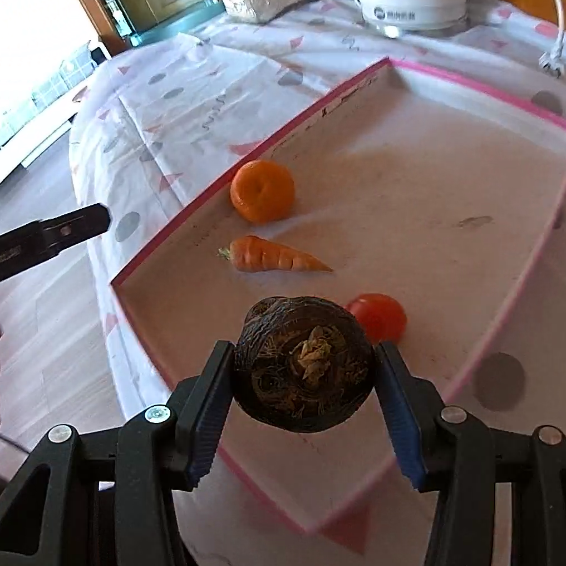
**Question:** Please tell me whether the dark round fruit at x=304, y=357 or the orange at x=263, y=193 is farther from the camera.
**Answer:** the orange

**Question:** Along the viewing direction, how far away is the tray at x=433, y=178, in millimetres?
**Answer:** 217 mm

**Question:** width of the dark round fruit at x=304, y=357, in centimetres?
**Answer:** 4.4 cm

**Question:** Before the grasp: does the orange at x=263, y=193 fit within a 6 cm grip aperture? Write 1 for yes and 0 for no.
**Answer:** 1

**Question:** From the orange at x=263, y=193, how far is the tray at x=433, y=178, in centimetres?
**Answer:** 11.4 cm

